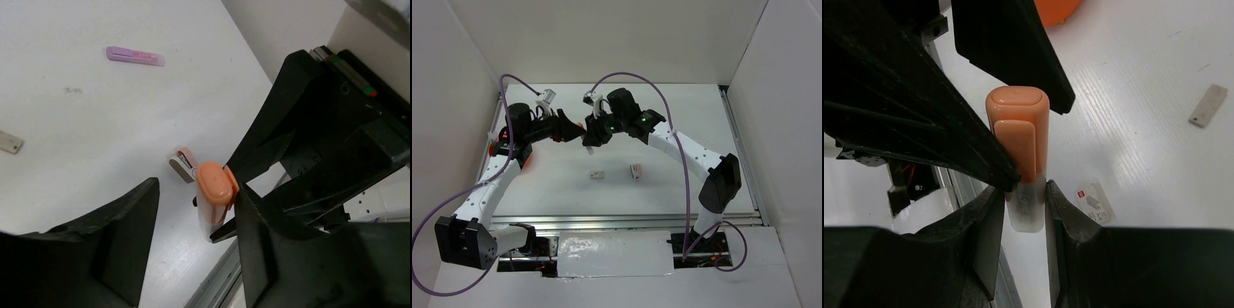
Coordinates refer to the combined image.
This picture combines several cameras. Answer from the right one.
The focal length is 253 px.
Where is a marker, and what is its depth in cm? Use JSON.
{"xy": [1017, 138], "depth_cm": 9.6}
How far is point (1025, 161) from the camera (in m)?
0.107
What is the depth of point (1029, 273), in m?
0.387
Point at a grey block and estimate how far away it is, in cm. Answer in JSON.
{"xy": [1209, 105], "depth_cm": 32.1}
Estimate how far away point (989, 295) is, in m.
0.094
